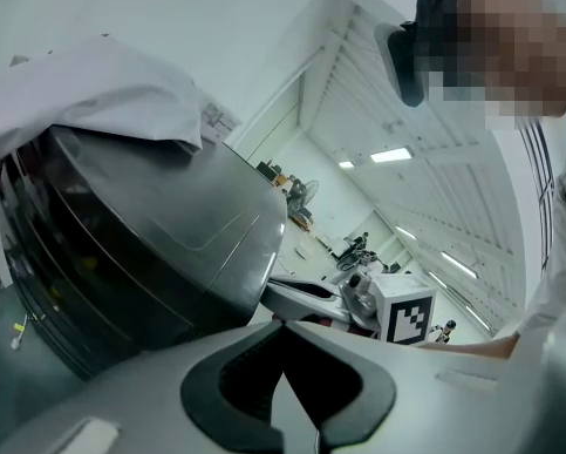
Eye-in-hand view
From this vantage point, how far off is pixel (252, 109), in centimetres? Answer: Pixel (252, 109) is at a depth of 178.6 centimetres.
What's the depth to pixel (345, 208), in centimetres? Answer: Pixel (345, 208) has a depth from the camera of 530.1 centimetres.
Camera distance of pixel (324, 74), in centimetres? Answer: In camera coordinates, pixel (324, 74) has a depth of 236.1 centimetres.
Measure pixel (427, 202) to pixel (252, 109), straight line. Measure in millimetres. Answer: Pixel (427, 202) and pixel (252, 109) sit about 3848 millimetres from each other.
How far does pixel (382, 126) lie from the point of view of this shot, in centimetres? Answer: The range from the camera to pixel (382, 126) is 202.1 centimetres.
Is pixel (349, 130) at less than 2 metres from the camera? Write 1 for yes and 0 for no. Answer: 0
